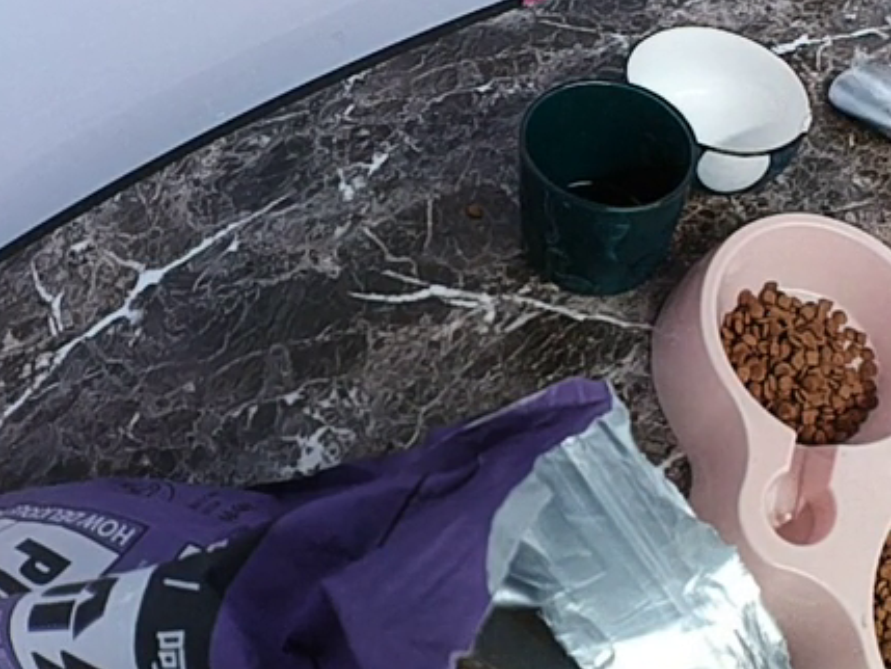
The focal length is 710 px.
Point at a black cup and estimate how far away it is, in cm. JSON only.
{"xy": [611, 152], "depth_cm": 38.0}
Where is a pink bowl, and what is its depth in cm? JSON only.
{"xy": [808, 514], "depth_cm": 27.4}
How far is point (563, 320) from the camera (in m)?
0.378
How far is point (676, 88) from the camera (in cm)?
40.7
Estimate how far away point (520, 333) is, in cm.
37.7
